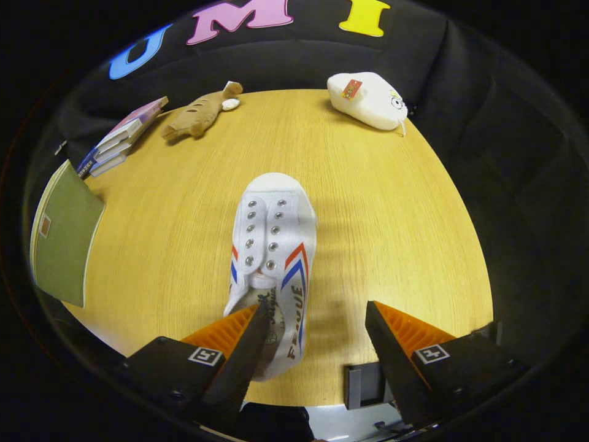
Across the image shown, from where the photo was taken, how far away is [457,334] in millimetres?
143

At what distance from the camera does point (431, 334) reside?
2.91 inches

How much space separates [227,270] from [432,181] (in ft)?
1.126

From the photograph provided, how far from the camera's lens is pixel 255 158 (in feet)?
1.070

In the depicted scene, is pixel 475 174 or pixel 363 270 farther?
pixel 475 174

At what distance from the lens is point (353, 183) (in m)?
0.278

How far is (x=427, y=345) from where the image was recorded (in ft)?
0.214

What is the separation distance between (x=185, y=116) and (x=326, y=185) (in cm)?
38.2

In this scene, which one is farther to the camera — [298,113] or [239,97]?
[239,97]

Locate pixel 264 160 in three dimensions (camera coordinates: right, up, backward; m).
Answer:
(-0.053, 0.115, -0.320)

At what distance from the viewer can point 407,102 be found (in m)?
0.639

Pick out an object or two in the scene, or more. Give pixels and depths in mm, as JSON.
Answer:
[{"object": "white shoe", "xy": [273, 264], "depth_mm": 172}, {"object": "desk", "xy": [388, 245], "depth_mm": 221}]

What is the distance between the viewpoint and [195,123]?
0.363 m

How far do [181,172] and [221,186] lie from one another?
4.51 inches

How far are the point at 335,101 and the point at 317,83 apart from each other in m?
0.333

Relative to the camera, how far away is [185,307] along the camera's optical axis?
196mm

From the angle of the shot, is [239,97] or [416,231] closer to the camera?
[416,231]

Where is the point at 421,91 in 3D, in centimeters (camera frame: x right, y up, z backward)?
(51.2, 65.9, -55.4)
